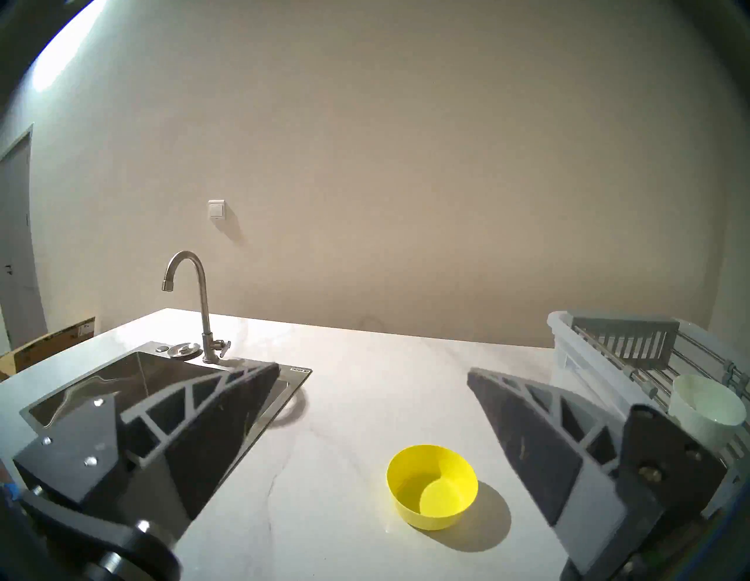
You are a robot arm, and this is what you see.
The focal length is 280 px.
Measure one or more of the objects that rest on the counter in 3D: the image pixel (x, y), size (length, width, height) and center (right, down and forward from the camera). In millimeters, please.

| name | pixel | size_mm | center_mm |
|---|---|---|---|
| yellow bowl | [431, 486] | [115, 111, 45] | [79, 267, 353] |

